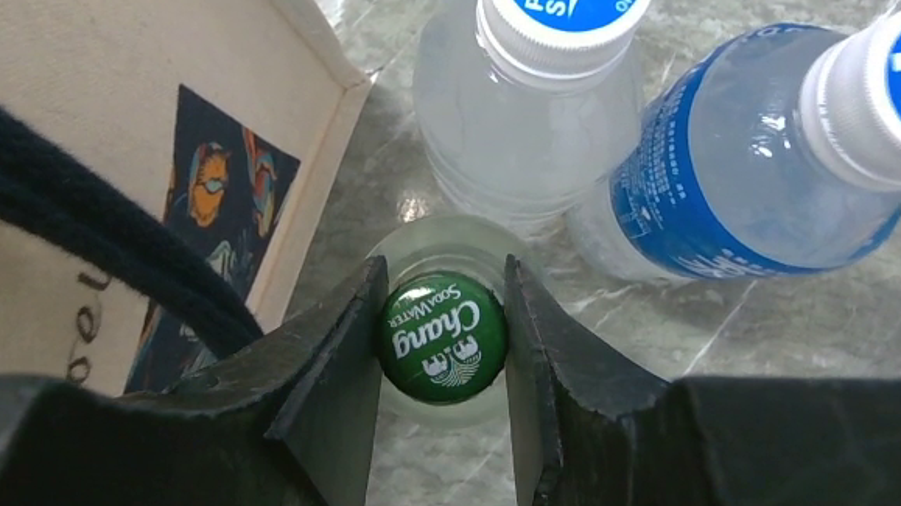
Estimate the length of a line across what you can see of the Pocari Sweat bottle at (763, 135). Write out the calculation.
True span ≈ 5.9 cm
Edge pixels: (748, 33), (783, 273)
Span in the image = √((783 - 748)² + (273 - 33)²) = 243 px
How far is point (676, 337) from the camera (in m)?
0.297
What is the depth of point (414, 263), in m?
0.143
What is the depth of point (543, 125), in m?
0.139
